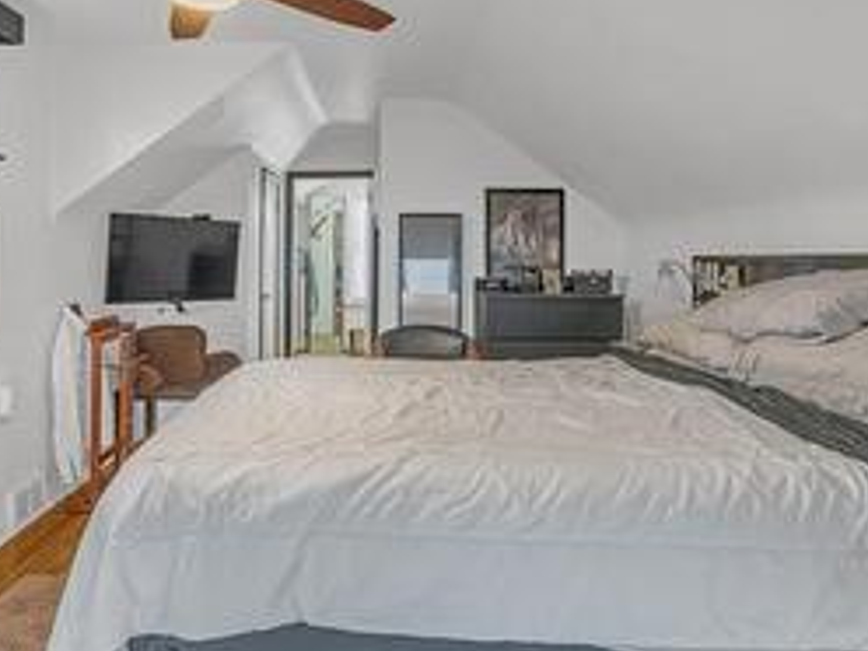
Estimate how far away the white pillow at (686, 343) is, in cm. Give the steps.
Opposite edges: (642, 327), (742, 359)
Physical span ≈ 39.8 cm
Span in pixels = √((742 − 642)² + (359 − 327)²) = 105 px
Focal length ≈ 840 px
Depth = focal length × physical span / span in pixels = 840 × 39.8 / 105 = 318.4 cm
